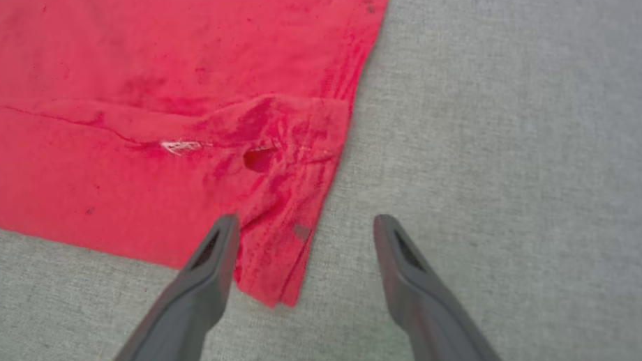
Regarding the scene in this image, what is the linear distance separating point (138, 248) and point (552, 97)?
0.747ft

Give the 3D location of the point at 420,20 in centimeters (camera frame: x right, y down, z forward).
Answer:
(5.9, -9.6, 21.0)

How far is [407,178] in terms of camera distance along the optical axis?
0.169 m

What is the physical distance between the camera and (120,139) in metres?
0.170

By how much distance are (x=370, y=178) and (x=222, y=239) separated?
95mm

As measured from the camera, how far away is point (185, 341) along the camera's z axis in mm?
65

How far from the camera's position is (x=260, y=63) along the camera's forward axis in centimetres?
19.6

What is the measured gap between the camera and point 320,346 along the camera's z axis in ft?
0.467

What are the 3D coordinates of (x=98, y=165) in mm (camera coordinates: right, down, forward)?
(-116, -8, 168)

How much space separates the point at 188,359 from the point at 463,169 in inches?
5.90

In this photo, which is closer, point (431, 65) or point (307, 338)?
point (307, 338)

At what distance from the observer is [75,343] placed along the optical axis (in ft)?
0.470

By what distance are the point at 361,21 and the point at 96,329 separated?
0.217m

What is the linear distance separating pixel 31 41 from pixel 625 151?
35.3 centimetres

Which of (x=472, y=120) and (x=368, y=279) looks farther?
(x=472, y=120)

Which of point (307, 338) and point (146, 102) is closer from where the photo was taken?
point (307, 338)

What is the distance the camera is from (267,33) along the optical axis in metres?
0.205

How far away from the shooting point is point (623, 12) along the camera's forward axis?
0.218m

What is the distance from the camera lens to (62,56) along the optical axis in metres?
0.202

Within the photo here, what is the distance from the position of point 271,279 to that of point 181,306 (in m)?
0.078

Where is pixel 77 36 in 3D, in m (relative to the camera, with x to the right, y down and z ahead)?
(-0.156, -0.092, 0.208)
